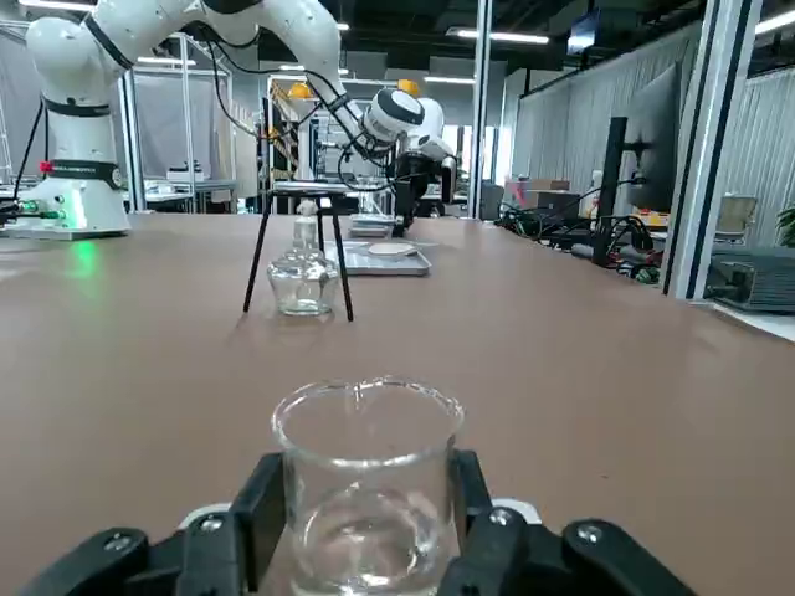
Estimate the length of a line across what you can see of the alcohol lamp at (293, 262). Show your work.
Actual size ≈ 6.0 cm
Edges: (267, 270), (323, 254)
Size in the image = sqrt((323 - 267)^2 + (270 - 254)^2) = 58 px
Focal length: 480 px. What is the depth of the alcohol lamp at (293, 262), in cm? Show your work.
Depth = focal length * actual size / size in the image = 480 * 6.0 / 58 = 49.7 cm
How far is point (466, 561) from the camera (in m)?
0.085
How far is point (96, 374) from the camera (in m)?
0.336
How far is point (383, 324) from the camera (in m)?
0.476
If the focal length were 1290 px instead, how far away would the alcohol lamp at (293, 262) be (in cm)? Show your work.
Depth = focal length * actual size / size in the image = 1290 * 6.0 / 58 = 133.4 cm
